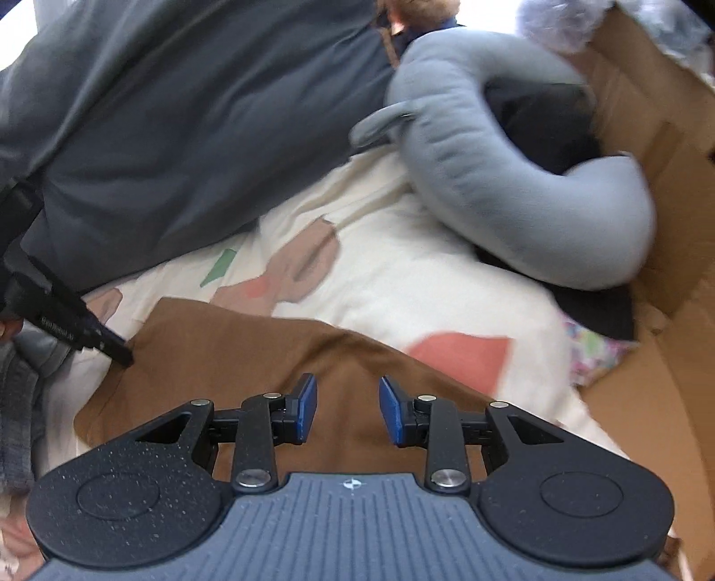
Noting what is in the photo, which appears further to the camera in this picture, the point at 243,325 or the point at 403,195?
the point at 403,195

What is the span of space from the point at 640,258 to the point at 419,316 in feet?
0.719

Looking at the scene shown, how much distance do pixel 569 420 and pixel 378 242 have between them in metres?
0.218

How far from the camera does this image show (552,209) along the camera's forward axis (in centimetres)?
20.1

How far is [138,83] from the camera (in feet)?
0.726

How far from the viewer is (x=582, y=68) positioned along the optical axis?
0.801ft

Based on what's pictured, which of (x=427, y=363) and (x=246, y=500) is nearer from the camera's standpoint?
(x=246, y=500)

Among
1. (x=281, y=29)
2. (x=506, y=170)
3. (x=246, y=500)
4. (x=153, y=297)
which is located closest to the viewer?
(x=246, y=500)

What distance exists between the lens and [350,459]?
0.673 feet

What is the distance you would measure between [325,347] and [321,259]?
8.5cm

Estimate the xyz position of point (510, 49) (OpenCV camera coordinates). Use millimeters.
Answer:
(155, -257, 240)

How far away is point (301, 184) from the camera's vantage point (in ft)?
1.061

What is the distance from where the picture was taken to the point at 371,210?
0.302 metres

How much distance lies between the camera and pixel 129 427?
0.225 meters

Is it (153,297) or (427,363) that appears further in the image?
(153,297)

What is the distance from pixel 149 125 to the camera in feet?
0.833

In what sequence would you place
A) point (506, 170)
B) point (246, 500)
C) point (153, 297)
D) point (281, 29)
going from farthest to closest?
point (153, 297), point (281, 29), point (506, 170), point (246, 500)

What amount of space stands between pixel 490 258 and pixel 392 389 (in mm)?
175

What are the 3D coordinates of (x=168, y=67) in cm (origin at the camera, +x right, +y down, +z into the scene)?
(-18.0, -22.4, 22.2)

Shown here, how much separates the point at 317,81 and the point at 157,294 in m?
0.282

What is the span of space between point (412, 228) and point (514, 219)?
0.318 ft

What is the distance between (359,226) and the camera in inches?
11.58

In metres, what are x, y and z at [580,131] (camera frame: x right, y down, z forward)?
(0.214, -0.165, 0.238)
